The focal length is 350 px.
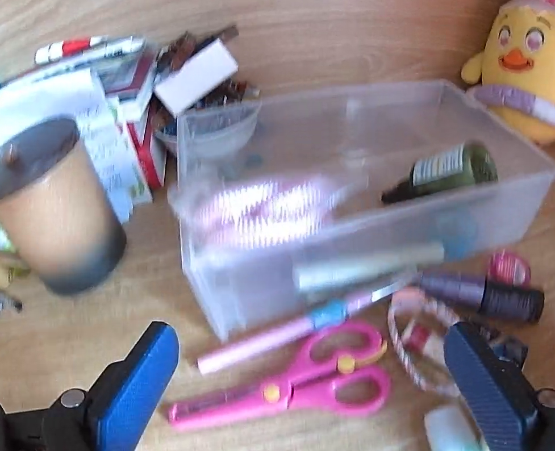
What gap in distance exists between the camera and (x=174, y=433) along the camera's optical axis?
6.56 inches

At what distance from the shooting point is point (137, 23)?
0.960 feet

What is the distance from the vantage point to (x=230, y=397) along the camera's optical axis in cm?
17.8

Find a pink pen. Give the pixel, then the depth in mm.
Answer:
[267,343], 195 mm

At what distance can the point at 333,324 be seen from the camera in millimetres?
201

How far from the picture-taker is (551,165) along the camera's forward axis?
19.3cm

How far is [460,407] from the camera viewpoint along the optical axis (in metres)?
0.16

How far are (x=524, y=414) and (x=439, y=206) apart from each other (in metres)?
0.14

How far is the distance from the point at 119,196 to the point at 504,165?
1.113ft

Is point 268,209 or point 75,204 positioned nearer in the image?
point 268,209

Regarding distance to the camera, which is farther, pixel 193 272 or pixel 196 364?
pixel 196 364

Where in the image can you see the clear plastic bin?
[511, 204]

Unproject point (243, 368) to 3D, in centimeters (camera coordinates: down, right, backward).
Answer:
(8.4, -2.1, -19.5)

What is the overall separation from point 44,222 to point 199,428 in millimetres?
157

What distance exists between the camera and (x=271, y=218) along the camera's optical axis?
0.505 feet

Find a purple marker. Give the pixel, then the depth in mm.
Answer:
(483, 295), 185 mm

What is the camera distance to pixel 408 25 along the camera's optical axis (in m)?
0.35

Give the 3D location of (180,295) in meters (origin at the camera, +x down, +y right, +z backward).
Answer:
(0.049, -0.069, -0.237)

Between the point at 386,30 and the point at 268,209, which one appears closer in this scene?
the point at 268,209

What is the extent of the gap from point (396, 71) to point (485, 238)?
0.855 feet

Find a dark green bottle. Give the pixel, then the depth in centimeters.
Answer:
(449, 172), 20.0 centimeters
